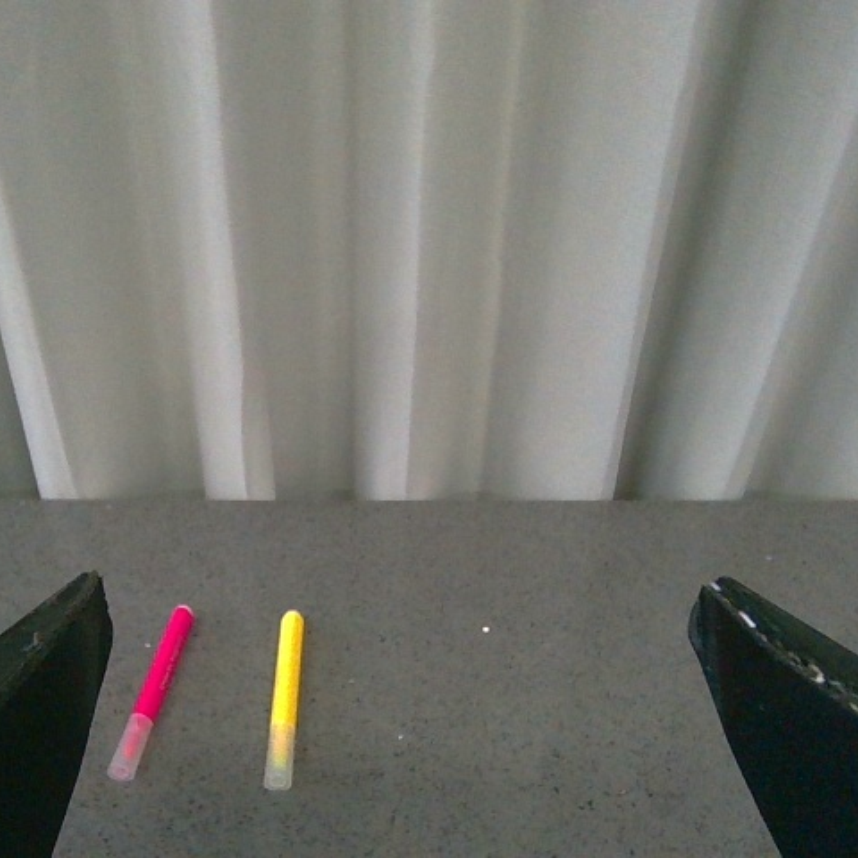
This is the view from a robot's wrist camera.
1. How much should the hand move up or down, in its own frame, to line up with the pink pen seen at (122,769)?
29.5cm down.
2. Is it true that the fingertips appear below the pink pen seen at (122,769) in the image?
No.
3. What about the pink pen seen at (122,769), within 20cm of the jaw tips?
No.
